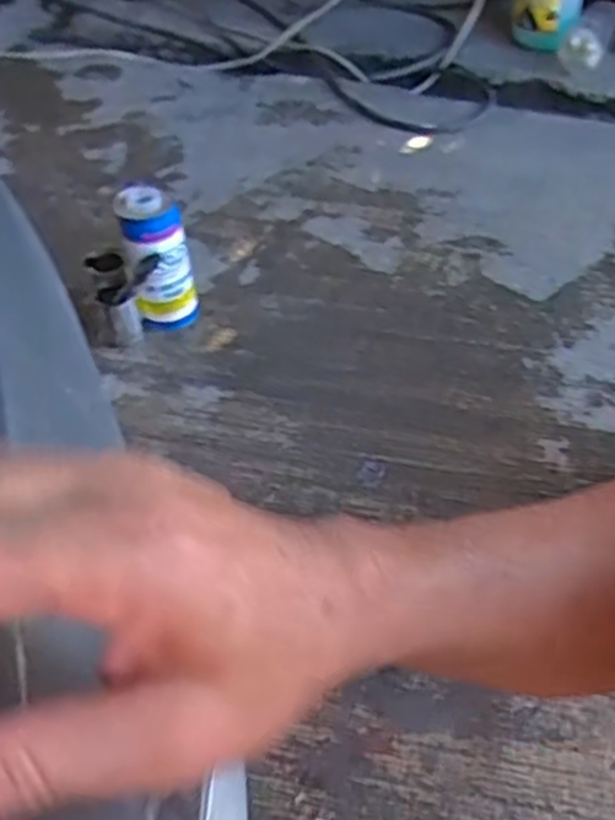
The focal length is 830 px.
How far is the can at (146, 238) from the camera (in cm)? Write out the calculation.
Opposite edges: (141, 184), (177, 329)
Actual size ≈ 21.6 cm
Size in the image = √((177 − 141)² + (329 − 184)²) = 149 px
Depth = focal length × actual size ÷ size in the image = 830 × 21.6 ÷ 149 = 120.3 cm
